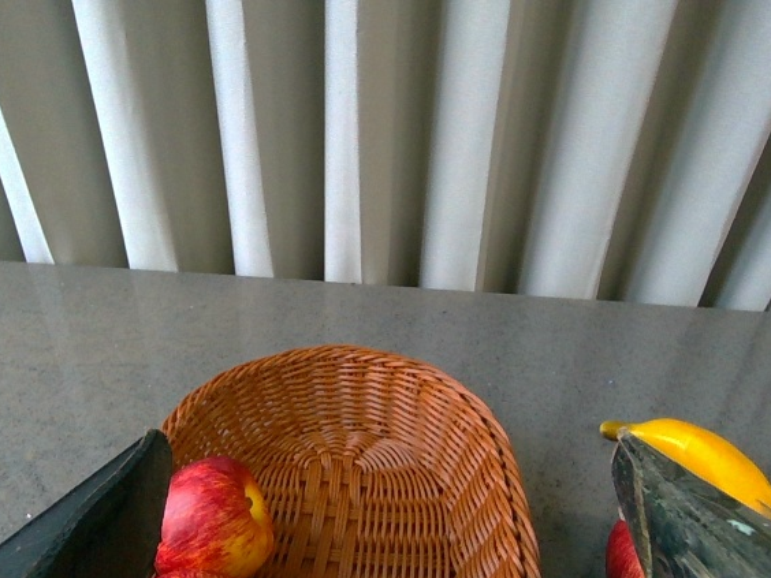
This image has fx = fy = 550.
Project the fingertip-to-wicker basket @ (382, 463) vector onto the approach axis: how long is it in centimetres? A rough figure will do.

Roughly 22 cm.

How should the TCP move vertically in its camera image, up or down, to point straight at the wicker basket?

Down.

